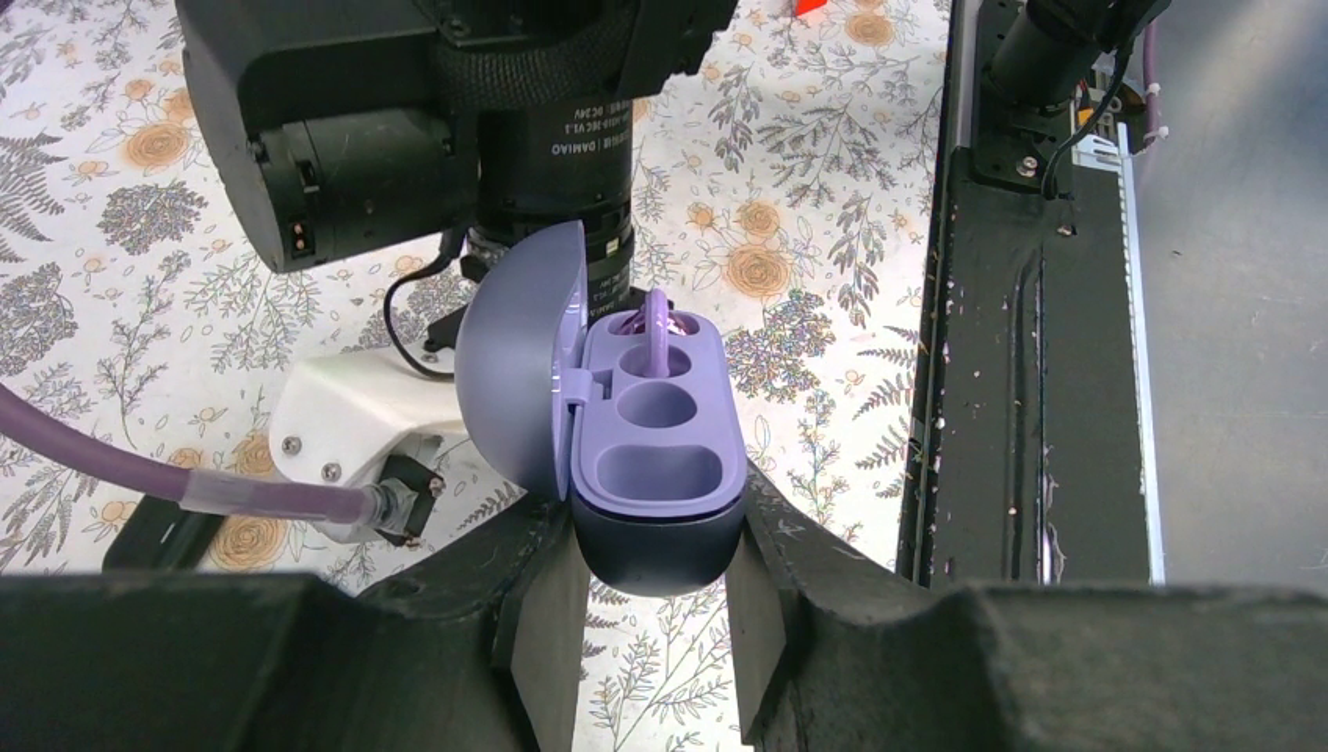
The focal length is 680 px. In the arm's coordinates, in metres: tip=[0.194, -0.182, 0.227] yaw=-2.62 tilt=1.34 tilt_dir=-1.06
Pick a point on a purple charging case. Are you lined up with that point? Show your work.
Purple charging case: at (606, 434)
Spot straight below the gripper: (657, 467)
Error right in the image: about -0.008 m
Error up in the image: about -0.010 m, after correcting for the viewing angle (in raw pixels, the point is above the landing spot)
Image right, in the arm's axes = (cos(yaw), sin(yaw)) = (cos(-2.62), sin(-2.62)) = (-0.867, -0.498)
Image up, in the arm's axes = (-sin(yaw), cos(yaw)) = (0.498, -0.867)
Move = error right * image right + error up * image up = -0.008 * (-0.867, -0.498) + (-0.010) * (0.498, -0.867) = (0.002, 0.013) m
New position = tip + move = (0.194, -0.182) + (0.002, 0.013) = (0.196, -0.169) m
Distance to move = sqrt(0.002^2 + 0.013^2) = 0.013 m
Lined up (within 0.02 m)? 0.013 < 0.02, so yes
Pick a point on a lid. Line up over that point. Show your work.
Lid: at (523, 325)
Spot straight below the gripper: (657, 467)
Error right in the image: about -0.022 m
Error up in the image: about 0.004 m
Image right, in the arm's axes = (cos(yaw), sin(yaw)) = (cos(-2.62), sin(-2.62)) = (-0.867, -0.498)
Image up, in the arm's axes = (-sin(yaw), cos(yaw)) = (0.498, -0.867)
Move = error right * image right + error up * image up = -0.022 * (-0.867, -0.498) + 0.004 * (0.498, -0.867) = (0.021, 0.007) m
New position = tip + move = (0.194, -0.182) + (0.021, 0.007) = (0.215, -0.175) m
Distance to move = sqrt(0.021^2 + 0.007^2) = 0.022 m
Lined up before the move (within 0.02 m)? 0.022 >= 0.02, so no
